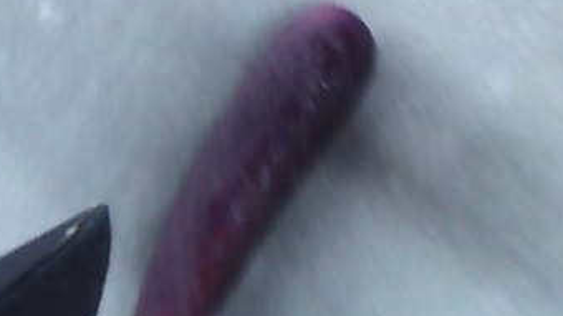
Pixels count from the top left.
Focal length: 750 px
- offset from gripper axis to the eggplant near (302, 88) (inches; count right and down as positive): [-0.6, 1.3]
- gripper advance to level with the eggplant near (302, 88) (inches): 5.8
